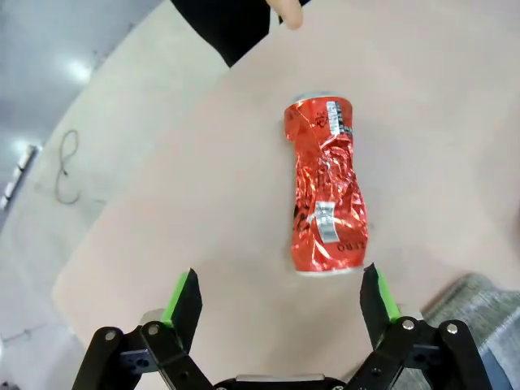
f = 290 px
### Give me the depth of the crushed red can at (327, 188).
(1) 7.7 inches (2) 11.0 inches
1

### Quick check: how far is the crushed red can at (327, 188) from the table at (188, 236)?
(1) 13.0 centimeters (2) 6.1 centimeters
1

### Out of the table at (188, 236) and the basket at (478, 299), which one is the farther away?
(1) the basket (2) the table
2

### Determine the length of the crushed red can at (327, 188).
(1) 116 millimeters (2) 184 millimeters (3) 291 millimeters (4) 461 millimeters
1

